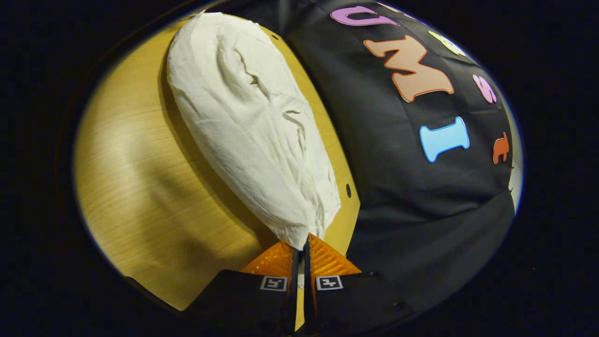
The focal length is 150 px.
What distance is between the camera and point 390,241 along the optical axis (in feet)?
2.121

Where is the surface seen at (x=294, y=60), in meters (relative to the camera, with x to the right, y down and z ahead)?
(-0.029, -0.596, 0.514)

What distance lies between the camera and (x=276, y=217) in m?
0.108

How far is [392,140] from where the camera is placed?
52.5cm

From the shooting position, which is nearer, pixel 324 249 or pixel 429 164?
pixel 324 249

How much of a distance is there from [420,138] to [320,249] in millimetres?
645

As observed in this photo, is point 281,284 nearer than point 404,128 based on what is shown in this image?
Yes

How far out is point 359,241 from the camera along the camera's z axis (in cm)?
74.2

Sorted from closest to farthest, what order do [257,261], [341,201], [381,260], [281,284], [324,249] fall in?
[281,284] < [257,261] < [324,249] < [341,201] < [381,260]

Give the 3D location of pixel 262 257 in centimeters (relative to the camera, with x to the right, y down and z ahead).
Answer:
(-2.6, 6.8, 8.7)

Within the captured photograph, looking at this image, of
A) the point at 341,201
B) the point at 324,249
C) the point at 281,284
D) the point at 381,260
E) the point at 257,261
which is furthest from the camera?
the point at 381,260

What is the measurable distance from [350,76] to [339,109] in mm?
196

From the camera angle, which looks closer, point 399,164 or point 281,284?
point 281,284

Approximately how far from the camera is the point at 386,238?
2.226 feet

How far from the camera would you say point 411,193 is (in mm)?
570

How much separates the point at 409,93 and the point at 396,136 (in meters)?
0.228

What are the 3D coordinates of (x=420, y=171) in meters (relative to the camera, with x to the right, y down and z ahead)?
(0.532, -0.004, 0.511)

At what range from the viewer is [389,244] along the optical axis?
0.633m

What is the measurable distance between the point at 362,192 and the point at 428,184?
34.9 centimetres

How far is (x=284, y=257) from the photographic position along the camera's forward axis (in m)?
0.090

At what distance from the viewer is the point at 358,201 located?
0.681 m

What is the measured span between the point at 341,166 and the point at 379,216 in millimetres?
411

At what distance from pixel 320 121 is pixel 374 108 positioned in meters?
0.254
